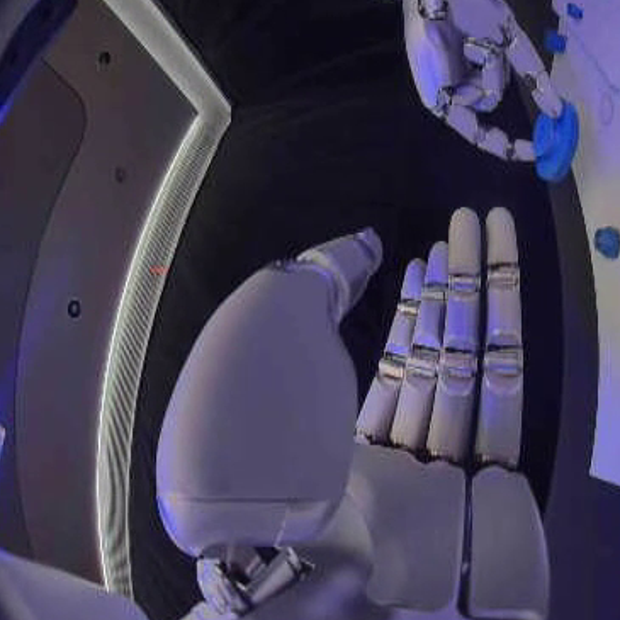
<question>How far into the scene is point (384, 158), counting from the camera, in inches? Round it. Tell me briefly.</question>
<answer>Point (384, 158) lies at roughly 24 inches from the camera.</answer>
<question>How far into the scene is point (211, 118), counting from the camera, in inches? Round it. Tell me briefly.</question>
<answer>Point (211, 118) lies at roughly 49 inches from the camera.</answer>
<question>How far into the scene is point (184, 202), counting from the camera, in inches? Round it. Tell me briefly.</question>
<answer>Point (184, 202) lies at roughly 51 inches from the camera.</answer>
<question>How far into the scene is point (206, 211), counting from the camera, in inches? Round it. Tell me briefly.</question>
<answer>Point (206, 211) lies at roughly 46 inches from the camera.</answer>
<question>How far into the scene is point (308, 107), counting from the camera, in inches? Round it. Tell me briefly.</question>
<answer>Point (308, 107) lies at roughly 35 inches from the camera.</answer>
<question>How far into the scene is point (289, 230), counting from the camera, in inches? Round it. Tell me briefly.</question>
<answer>Point (289, 230) lies at roughly 30 inches from the camera.</answer>
